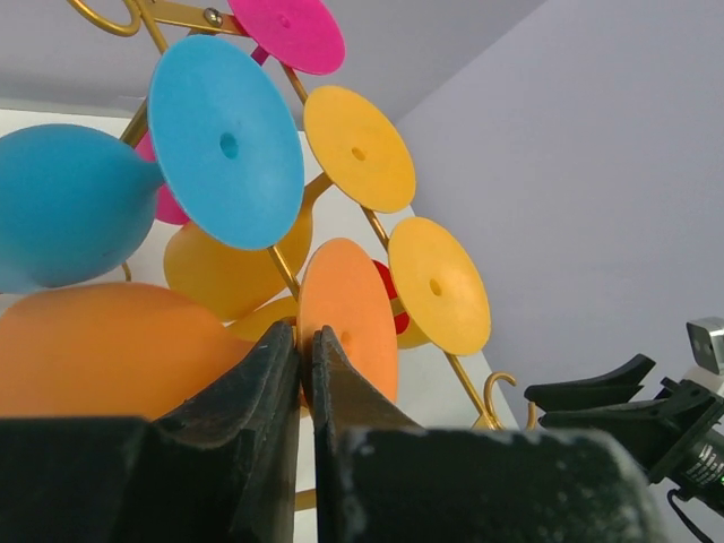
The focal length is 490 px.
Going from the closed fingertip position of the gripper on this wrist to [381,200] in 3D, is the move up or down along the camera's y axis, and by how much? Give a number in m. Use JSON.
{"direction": "up", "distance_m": 0.053}

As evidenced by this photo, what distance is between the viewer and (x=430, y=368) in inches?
31.09

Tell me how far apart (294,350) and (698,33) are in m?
0.834

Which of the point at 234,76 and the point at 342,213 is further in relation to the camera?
the point at 342,213

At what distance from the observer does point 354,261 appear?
0.609ft

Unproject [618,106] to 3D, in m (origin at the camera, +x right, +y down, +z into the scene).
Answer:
(0.387, -0.250, 0.776)

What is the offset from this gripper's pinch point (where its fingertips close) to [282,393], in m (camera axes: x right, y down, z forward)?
(0.002, 0.004, -0.058)

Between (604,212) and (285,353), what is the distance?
808 mm

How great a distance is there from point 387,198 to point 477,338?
0.084m

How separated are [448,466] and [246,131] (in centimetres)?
16.7

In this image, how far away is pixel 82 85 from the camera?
534mm

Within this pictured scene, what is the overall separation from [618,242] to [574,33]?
0.335 m

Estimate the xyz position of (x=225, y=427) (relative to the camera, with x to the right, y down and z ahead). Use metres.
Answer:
(-0.021, 0.024, 0.072)

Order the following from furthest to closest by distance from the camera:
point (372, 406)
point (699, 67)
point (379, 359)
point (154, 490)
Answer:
1. point (699, 67)
2. point (379, 359)
3. point (372, 406)
4. point (154, 490)

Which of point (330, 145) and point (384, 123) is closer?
point (330, 145)

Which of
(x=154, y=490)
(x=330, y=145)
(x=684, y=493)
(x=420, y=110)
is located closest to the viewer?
(x=154, y=490)

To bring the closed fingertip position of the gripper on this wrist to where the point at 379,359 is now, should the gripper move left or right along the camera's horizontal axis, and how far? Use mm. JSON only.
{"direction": "right", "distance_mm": 23}

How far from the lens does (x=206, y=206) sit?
0.151 metres

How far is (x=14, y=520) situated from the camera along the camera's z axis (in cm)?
2.9

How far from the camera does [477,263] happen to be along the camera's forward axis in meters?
0.944

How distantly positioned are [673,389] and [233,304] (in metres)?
0.387

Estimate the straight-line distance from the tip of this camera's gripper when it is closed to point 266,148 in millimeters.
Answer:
76

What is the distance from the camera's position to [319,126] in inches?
9.38

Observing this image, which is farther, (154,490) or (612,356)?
(612,356)

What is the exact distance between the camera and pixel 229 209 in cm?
15.9

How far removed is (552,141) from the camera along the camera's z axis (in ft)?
2.746

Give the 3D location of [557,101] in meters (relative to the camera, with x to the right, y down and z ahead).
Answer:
(0.315, -0.276, 0.823)
